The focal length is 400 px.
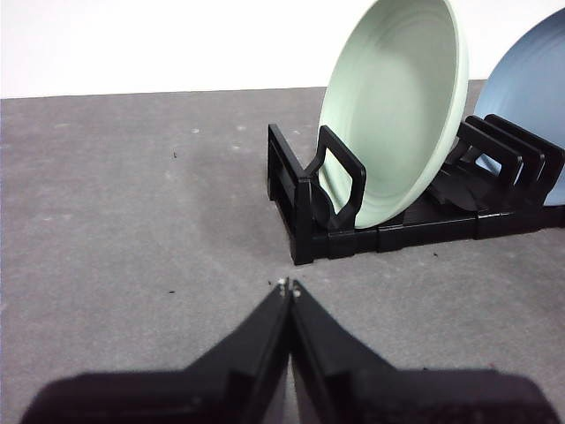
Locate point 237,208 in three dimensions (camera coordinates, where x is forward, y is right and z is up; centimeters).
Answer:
(39.5, -5.1, 0.4)

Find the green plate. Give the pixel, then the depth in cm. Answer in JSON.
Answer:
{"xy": [395, 107], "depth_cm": 34.6}

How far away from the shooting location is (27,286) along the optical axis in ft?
0.967

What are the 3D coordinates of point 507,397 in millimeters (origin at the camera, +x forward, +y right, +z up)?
(52, 28, -24)

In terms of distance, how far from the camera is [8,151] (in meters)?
0.486

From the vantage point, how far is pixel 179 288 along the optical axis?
0.300 meters

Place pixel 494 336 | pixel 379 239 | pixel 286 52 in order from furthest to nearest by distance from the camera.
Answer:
pixel 286 52
pixel 379 239
pixel 494 336

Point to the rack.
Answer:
[318, 213]

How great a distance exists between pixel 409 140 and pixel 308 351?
26.4 centimetres

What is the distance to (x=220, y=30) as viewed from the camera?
0.682 meters

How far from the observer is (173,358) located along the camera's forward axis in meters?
0.249

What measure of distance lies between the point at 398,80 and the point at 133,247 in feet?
0.874

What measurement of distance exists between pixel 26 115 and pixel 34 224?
31.9 cm

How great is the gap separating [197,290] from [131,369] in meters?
0.073

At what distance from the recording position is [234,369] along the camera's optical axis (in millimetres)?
78

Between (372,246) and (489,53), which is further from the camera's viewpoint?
(489,53)

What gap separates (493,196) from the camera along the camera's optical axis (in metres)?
0.362

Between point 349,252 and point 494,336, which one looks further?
point 349,252

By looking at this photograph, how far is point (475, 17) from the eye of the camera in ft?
2.505
